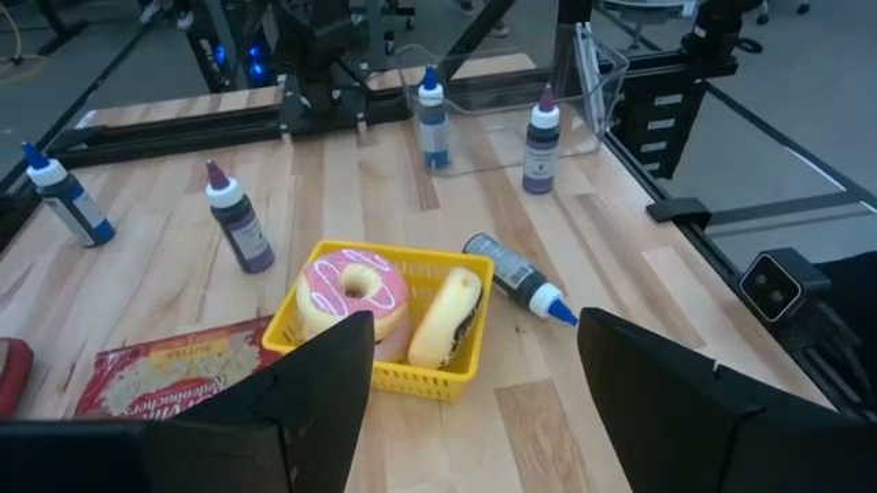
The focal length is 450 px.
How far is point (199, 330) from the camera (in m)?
0.398
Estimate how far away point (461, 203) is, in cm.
51.0
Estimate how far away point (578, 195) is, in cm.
51.0
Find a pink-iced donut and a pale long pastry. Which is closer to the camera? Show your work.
Pink-iced donut: at (354, 296), depth ~ 34.6 cm
Pale long pastry: at (448, 318), depth ~ 29.8 cm
Depths: 29.8 < 34.6
Closer: pale long pastry
